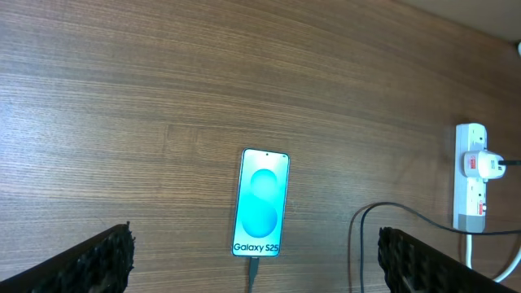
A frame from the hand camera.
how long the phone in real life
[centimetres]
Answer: About 14.4 centimetres.
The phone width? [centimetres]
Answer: About 6.8 centimetres.
